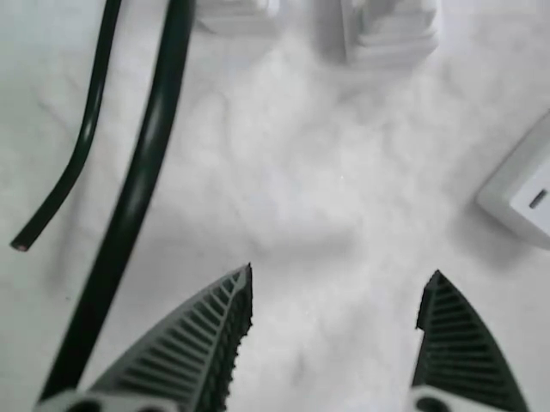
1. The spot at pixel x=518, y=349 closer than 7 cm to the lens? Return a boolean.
false
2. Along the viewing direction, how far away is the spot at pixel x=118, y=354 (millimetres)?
approx. 155 mm
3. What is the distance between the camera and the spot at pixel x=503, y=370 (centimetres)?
approx. 8.4 cm
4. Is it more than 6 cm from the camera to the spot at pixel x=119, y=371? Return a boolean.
true
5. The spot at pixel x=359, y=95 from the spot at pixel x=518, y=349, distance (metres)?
approx. 0.111 m
